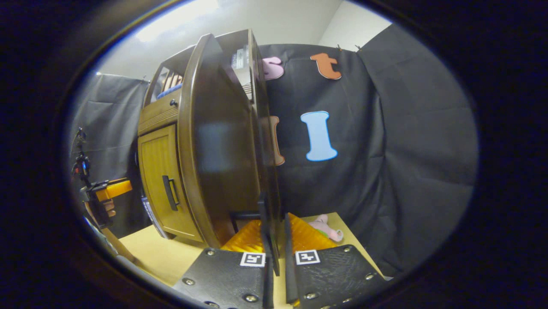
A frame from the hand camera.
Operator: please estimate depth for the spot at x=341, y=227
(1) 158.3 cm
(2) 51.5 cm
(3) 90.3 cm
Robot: 2
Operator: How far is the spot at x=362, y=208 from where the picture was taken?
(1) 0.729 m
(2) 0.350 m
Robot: 1
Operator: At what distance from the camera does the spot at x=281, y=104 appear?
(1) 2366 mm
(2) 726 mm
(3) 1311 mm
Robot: 2
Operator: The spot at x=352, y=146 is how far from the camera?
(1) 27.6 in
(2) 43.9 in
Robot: 1
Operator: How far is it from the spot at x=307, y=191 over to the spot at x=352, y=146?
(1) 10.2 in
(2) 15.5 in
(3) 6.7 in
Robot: 2
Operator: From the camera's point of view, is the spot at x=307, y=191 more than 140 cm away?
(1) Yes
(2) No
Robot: 2
